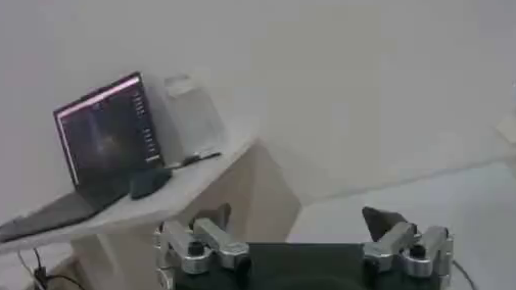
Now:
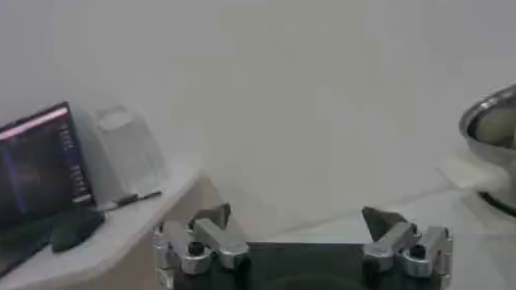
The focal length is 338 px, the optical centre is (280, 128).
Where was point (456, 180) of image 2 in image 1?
[508, 136]
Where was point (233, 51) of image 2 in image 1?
[287, 19]
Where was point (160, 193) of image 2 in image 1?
[219, 154]
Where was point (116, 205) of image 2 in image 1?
[181, 164]
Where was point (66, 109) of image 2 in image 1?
[138, 78]
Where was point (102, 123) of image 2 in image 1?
[169, 90]
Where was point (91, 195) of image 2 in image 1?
[159, 155]
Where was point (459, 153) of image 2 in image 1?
[514, 111]
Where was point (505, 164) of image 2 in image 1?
out of view
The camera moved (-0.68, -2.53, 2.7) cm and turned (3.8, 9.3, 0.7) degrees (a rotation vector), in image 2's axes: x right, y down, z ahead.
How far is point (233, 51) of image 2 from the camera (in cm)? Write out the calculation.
Match in image 1: (287, 19)
Lens distortion: small
With the camera's turn undone = (287, 19) rotated by (-3.8, -9.3, -0.7) degrees = (231, 43)
Disparity in y = 43 - 51 = -8 px, too small to triangulate
Depth ≈ 73.1 cm
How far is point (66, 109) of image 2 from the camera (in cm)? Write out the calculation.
Match in image 1: (138, 78)
Lens distortion: small
With the camera's turn undone = (138, 78) rotated by (-3.8, -9.3, -0.7) degrees = (69, 100)
Disparity in y = 100 - 109 = -9 px, too small to triangulate
Depth ≈ 79.5 cm
